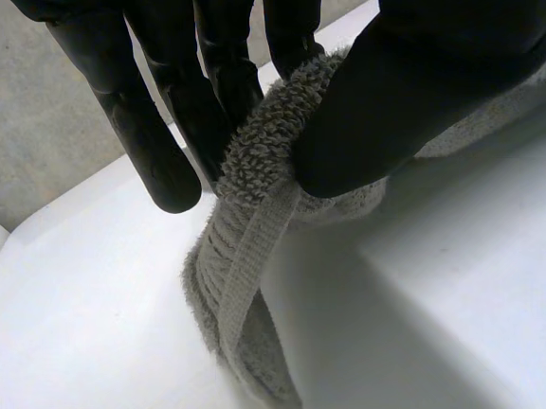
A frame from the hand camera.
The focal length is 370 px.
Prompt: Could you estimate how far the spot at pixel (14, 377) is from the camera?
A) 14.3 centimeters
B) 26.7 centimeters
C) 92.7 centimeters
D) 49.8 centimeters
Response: B) 26.7 centimeters

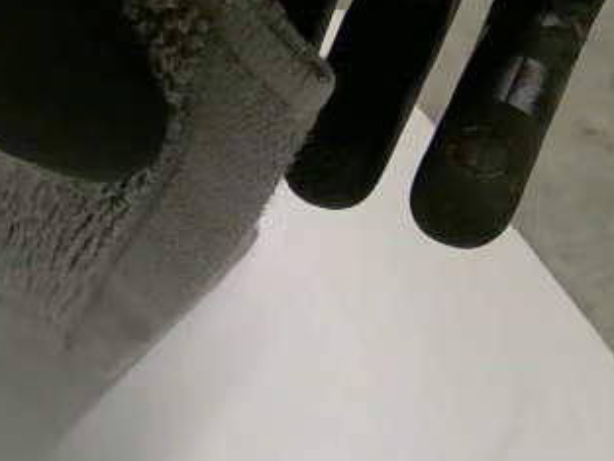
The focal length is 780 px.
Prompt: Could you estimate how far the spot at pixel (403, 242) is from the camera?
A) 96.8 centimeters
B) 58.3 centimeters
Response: B) 58.3 centimeters

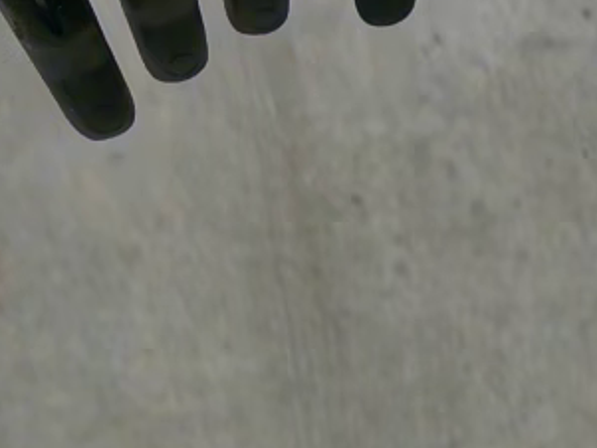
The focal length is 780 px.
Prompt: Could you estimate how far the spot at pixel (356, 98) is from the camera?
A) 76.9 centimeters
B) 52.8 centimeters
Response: A) 76.9 centimeters

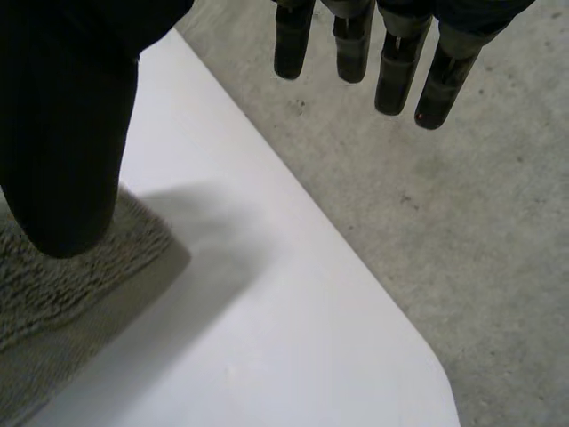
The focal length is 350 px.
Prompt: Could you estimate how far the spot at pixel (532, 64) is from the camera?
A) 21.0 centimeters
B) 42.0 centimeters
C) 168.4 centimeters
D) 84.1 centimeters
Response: B) 42.0 centimeters

